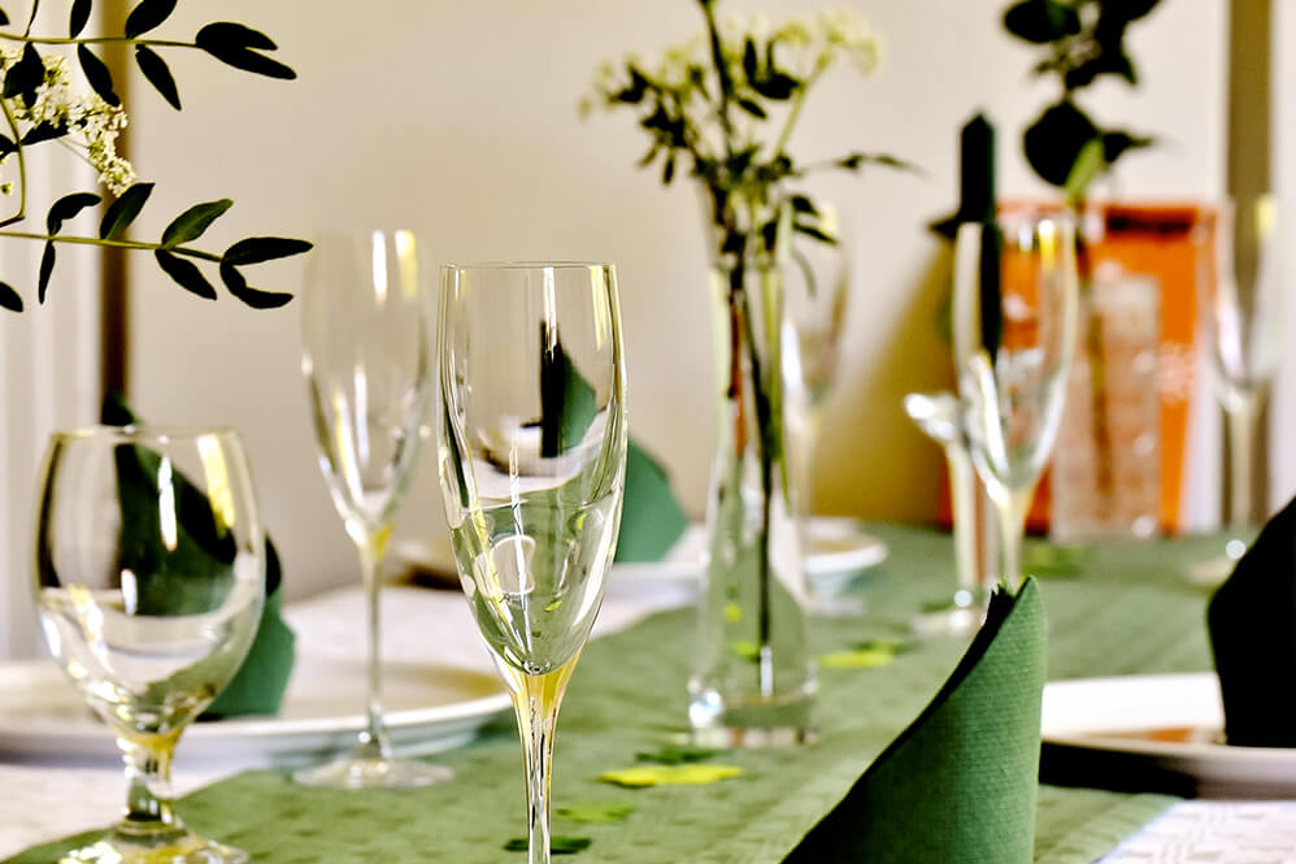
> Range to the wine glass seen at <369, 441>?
116.0 centimetres
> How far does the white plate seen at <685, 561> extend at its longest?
26.7 centimetres
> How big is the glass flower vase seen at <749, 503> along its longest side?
22.3 centimetres
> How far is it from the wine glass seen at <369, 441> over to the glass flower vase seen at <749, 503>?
15.6 centimetres
